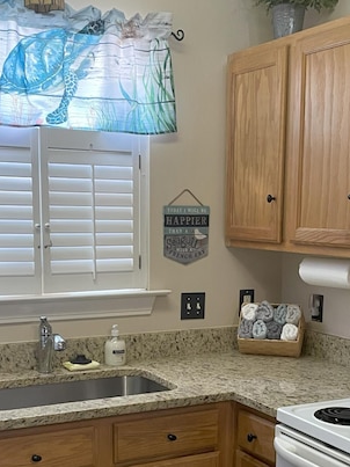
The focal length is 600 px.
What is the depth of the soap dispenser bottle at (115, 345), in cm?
246.7
